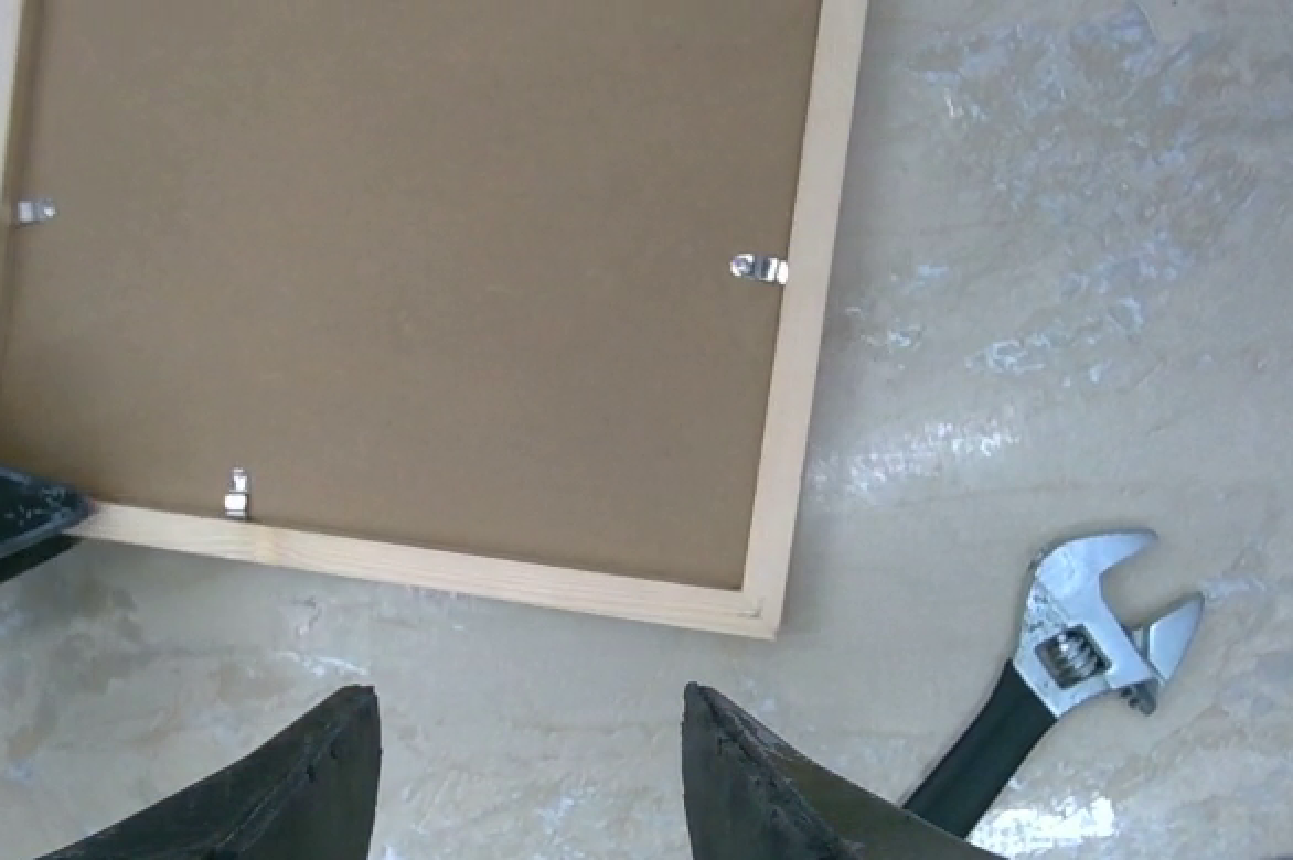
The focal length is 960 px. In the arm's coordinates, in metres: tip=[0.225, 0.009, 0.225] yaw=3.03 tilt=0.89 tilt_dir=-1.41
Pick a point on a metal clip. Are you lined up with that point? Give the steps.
Metal clip: at (751, 265)
Where the gripper would land, going straight down: (705, 633)
Offset right in the picture ≈ 0.016 m
Offset up in the picture ≈ 0.128 m
Picture right, in the arm's axes = (cos(yaw), sin(yaw)) = (cos(3.03), sin(3.03)) = (-0.994, 0.111)
Picture up, in the arm's axes = (-sin(yaw), cos(yaw)) = (-0.111, -0.994)
Move = offset right × picture right + offset up × picture up = 0.016 × (-0.994, 0.111) + 0.128 × (-0.111, -0.994) = (-0.030, -0.125) m
Goal = tip + move = (0.225, 0.009) + (-0.030, -0.125) = (0.195, -0.116) m
Length of the move = √((-0.030)² + (-0.125)²) = 0.129 m
Lined up (within 0.02 m)? 0.129 ≥ 0.02, so no
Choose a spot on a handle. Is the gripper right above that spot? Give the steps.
Handle: at (971, 772)
Where the gripper would land, going straight down: (705, 633)
Offset right in the picture ≈ 0.086 m
Offset up in the picture ≈ -0.046 m
Picture right, in the arm's axes = (cos(yaw), sin(yaw)) = (cos(3.03), sin(3.03)) = (-0.994, 0.111)
Picture up, in the arm's axes = (-sin(yaw), cos(yaw)) = (-0.111, -0.994)
Move = offset right × picture right + offset up × picture up = 0.086 × (-0.994, 0.111) + (-0.046) × (-0.111, -0.994) = (-0.080, 0.055) m
Goal = tip + move = (0.225, 0.009) + (-0.080, 0.055) = (0.145, 0.064) m
Length of the move = √((-0.080)² + 0.055²) = 0.097 m
Lined up (within 0.02 m)? 0.097 ≥ 0.02, so no
